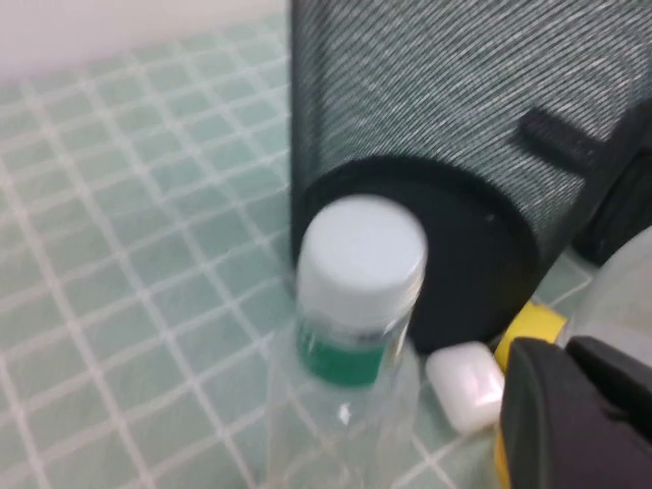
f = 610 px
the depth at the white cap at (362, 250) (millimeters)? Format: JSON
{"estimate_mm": 198}
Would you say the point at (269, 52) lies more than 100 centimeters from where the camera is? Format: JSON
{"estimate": false}
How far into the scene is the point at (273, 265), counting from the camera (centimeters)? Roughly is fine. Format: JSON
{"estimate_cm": 45}
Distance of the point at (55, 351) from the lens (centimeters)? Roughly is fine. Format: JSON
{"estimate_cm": 40}
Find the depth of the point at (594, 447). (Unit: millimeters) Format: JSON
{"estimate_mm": 72}
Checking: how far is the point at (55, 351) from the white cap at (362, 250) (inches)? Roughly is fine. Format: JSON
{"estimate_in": 11}
